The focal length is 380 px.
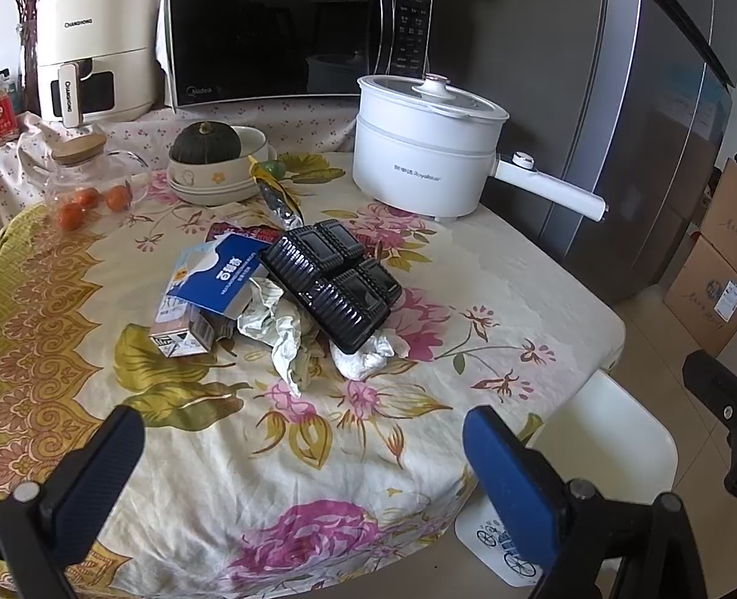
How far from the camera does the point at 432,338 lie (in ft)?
1.235

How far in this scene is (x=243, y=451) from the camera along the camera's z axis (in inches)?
10.22

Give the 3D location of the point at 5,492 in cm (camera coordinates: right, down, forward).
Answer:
(-27.6, 15.7, 16.3)

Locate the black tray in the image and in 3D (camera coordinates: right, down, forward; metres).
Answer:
[331, 282], at (-0.028, -0.013, 0.289)

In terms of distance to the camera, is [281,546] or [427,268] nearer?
[281,546]

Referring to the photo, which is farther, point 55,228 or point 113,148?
point 113,148

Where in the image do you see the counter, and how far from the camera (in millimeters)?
(207, 470), 241 millimeters

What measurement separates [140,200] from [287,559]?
522 millimetres

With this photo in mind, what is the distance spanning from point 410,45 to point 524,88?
0.233 meters

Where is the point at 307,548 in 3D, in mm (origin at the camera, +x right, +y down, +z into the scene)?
(-38, 186, 236)

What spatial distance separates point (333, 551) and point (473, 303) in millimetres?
299

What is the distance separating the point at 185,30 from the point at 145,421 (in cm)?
53.1

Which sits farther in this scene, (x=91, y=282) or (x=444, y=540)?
(x=444, y=540)

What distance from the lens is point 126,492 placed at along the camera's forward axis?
8.19 inches

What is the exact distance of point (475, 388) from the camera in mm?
335

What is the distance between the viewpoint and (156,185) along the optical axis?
52.5 centimetres

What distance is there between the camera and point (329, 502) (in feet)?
0.807

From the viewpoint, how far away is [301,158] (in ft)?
2.121

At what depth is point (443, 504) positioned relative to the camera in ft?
0.998
